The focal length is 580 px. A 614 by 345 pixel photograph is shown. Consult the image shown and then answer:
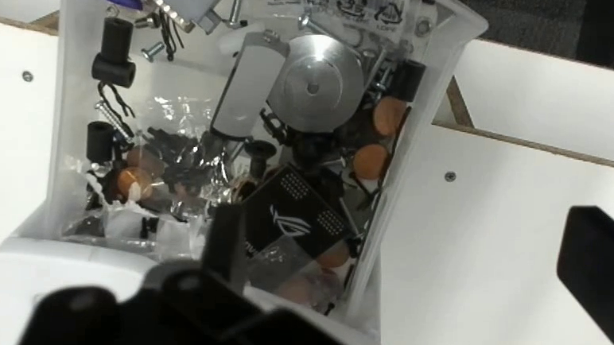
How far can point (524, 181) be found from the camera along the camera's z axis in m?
0.400

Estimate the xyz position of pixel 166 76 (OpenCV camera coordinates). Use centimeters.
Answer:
(-6.5, -4.4, 27.0)

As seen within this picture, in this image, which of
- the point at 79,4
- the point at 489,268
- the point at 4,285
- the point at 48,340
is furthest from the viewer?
the point at 489,268

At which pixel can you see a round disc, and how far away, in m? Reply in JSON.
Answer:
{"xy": [315, 86], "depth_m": 0.257}

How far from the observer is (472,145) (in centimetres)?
39.3

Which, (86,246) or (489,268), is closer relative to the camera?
(86,246)

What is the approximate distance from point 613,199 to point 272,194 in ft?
0.839

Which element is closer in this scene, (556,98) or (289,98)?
(289,98)

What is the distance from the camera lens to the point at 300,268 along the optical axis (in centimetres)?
28.6

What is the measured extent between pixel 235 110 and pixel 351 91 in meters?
0.053

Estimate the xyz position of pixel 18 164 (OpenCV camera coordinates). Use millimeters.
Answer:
(-216, -6, 434)

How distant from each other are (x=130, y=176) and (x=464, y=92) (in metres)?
0.490

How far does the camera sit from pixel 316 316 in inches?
9.81

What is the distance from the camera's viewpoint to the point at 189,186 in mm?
287

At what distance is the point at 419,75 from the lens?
25.8cm

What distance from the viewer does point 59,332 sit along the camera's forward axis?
0.314 ft

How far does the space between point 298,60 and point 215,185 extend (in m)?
0.076

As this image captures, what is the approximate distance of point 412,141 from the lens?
0.853 feet
